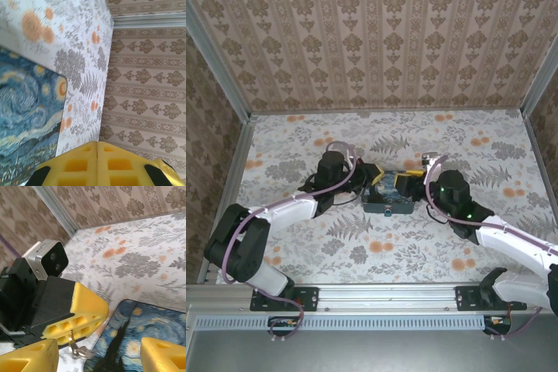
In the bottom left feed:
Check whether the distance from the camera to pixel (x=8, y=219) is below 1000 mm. yep
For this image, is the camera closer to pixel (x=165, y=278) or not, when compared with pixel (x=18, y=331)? nope
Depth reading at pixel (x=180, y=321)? 217 mm
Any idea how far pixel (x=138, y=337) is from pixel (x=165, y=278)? 180 mm
